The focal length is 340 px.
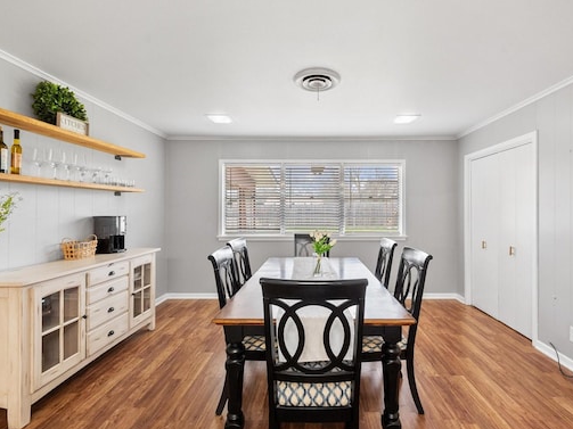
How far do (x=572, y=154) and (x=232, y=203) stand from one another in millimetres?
4202

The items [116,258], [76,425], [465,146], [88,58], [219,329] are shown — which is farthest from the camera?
[465,146]

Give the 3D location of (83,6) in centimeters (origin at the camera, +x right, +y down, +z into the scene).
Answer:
(-115, -118, 202)

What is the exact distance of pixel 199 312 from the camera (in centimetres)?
460

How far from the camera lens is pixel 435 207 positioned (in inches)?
201

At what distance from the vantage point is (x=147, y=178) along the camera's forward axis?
4.80 meters

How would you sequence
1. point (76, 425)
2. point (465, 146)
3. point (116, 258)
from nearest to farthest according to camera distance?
point (76, 425) → point (116, 258) → point (465, 146)

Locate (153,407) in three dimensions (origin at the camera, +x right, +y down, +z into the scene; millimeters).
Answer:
(-925, 1354, 2382)

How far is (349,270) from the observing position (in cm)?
322

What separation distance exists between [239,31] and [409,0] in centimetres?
104

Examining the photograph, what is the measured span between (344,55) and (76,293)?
273cm

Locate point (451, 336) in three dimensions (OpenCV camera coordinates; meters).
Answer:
(1.81, 1.33, 3.56)

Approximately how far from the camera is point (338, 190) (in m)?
5.25

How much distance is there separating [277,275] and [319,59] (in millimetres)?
1787

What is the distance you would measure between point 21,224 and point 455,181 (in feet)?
17.2

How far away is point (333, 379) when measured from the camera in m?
1.65

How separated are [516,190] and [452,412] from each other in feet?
8.66

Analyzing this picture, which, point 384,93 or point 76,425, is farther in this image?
point 384,93

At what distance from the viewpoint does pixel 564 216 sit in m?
2.93

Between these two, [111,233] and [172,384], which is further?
[111,233]

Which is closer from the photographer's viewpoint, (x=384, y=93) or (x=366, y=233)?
(x=384, y=93)

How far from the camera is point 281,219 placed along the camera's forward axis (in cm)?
529

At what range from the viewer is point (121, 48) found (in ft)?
8.27
